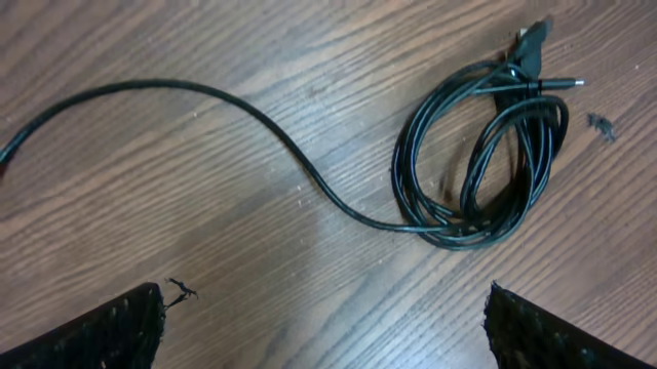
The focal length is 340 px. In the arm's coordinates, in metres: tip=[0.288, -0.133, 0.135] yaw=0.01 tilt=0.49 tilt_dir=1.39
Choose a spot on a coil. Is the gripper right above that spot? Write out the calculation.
Coil: pixel (482, 154)
Going straight down, the gripper lands at: (307, 236)
Error right in the image ≈ 0.104 m
Error up in the image ≈ 0.056 m
Image right, in the arm's axes = (cos(yaw), sin(yaw)) = (cos(0.01), sin(0.01)) = (1.000, 0.010)
Image up, in the arm's axes = (-sin(yaw), cos(yaw)) = (-0.010, 1.000)
Move = error right × image right + error up × image up = 0.104 × (1.000, 0.010) + 0.056 × (-0.010, 1.000) = (0.103, 0.057) m
Goal = tip + move = (0.288, -0.133) + (0.103, 0.057) = (0.391, -0.076) m
Length of the move = √(0.103² + 0.057²) = 0.118 m
Lined up (within 0.02 m)? 0.118 ≥ 0.02, so no
